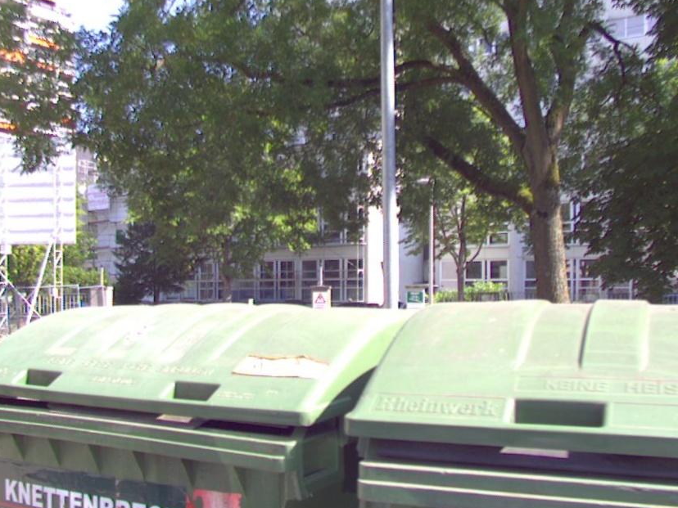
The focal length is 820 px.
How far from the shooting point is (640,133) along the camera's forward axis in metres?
20.4

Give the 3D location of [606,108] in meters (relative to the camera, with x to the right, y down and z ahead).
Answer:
(5.90, -3.13, 18.78)

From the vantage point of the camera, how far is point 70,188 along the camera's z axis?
2688 centimetres

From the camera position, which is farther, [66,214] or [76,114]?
[66,214]

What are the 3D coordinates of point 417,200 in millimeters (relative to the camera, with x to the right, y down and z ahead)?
(1920, -1280, 20629)

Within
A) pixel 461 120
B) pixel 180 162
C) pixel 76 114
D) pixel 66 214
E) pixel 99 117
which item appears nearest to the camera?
pixel 76 114

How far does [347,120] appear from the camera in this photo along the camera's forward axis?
14.0 metres

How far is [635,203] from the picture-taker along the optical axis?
16304mm

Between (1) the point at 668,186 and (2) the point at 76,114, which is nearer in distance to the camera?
(2) the point at 76,114

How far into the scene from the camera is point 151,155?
11.1m

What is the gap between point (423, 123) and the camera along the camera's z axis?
15.6 metres

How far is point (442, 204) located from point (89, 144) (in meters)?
12.1

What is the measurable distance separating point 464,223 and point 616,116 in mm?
26174

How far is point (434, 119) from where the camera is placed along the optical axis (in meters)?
14.5

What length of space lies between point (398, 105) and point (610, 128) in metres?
15.2

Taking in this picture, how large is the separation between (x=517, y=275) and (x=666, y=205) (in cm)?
1407

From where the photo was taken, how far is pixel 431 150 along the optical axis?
730 inches

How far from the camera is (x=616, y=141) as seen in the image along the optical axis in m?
17.9

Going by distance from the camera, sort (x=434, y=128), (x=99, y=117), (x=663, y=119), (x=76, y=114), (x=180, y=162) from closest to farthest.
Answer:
1. (x=76, y=114)
2. (x=99, y=117)
3. (x=180, y=162)
4. (x=434, y=128)
5. (x=663, y=119)

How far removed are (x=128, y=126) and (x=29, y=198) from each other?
59.8 ft

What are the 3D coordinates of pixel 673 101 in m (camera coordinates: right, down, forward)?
(7.51, -3.31, 19.17)

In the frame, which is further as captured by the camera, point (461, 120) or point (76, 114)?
point (461, 120)

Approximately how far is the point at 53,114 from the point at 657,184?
1123cm
